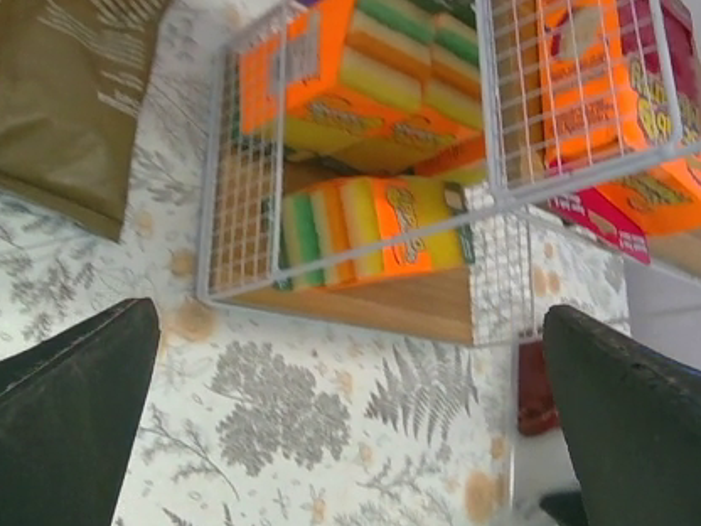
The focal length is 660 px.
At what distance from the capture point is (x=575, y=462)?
129mm

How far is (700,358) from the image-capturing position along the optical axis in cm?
88.0

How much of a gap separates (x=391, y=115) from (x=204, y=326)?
18.9 cm

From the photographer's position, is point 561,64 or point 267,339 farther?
point 267,339

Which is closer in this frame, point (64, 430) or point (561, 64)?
point (64, 430)

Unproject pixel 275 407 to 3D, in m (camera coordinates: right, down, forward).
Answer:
(-0.053, 0.102, 0.475)

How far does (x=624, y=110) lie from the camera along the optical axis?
0.276 meters

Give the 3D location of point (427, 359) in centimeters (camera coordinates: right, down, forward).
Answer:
(6.9, 8.7, 60.1)

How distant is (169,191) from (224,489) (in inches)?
7.87

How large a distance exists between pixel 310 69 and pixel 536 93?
16.5 cm

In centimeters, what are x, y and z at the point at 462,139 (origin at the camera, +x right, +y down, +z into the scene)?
(8.5, -9.4, 49.8)

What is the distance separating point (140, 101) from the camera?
0.407 m

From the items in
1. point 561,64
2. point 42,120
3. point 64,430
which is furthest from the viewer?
point 42,120

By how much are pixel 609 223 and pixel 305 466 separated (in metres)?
0.279

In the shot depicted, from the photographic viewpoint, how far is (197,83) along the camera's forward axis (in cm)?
47.9

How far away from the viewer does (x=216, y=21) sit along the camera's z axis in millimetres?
502

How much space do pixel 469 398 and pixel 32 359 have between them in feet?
1.853

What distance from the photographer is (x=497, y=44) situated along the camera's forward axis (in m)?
0.304

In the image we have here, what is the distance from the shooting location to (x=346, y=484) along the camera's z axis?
508 mm

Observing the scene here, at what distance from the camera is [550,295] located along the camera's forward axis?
782mm

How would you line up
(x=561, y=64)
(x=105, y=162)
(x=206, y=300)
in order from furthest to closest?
(x=206, y=300) → (x=105, y=162) → (x=561, y=64)

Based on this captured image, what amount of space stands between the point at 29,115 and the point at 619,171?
296mm

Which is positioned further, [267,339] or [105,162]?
[267,339]
